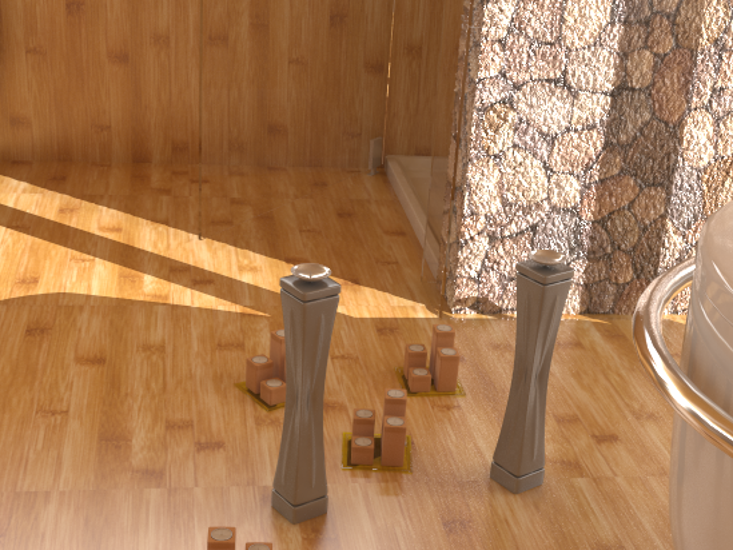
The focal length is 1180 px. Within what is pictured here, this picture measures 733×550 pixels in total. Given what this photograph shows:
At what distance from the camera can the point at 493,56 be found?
9.05 feet

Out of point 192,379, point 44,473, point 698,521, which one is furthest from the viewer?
point 192,379

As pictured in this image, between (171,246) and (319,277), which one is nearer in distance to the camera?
(319,277)

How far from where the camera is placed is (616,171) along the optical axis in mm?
2915

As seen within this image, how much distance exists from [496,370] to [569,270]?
67 centimetres

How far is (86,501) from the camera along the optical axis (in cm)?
216

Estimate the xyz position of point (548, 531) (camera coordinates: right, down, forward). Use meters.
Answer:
(0.34, 0.47, 2.16)

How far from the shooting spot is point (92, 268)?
316cm

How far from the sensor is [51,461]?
2281 mm

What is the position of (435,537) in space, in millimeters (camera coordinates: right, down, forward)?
(126, 475, 2126)

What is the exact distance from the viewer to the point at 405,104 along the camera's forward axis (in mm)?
4074

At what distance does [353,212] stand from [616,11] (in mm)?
1208

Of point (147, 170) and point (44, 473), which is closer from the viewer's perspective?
point (44, 473)

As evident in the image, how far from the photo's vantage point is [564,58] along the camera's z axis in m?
2.78

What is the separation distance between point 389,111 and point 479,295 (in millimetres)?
1257

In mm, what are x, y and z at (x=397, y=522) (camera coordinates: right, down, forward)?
(57, 455, 2161)

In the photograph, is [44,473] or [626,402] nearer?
[44,473]

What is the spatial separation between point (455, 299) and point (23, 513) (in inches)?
49.8

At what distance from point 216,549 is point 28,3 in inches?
96.2

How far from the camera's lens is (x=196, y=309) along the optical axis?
9.74ft

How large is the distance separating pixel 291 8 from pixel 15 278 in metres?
1.09

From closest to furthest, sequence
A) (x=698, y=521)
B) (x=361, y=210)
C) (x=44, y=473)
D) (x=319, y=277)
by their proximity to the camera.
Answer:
1. (x=698, y=521)
2. (x=319, y=277)
3. (x=44, y=473)
4. (x=361, y=210)

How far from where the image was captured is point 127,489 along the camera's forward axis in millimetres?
2207
